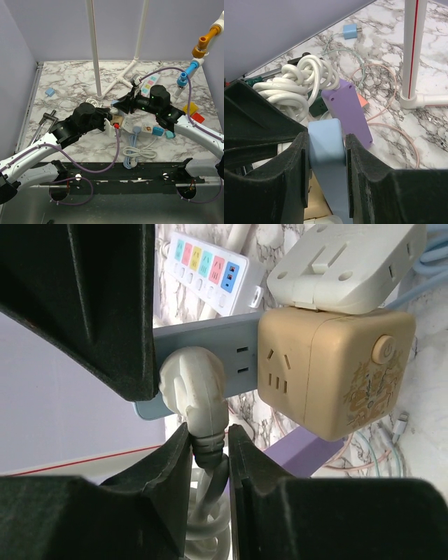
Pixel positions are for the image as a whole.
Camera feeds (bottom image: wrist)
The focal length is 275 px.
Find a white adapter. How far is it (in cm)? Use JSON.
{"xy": [351, 266], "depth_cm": 11.6}
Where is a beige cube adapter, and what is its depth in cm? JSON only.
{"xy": [336, 378], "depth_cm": 11.5}
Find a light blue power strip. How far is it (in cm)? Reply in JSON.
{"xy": [210, 340], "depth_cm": 14.5}
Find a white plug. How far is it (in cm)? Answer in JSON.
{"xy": [193, 385], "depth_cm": 12.1}
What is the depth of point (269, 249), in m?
0.393
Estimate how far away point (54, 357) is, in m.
0.568
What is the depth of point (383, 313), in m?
0.123
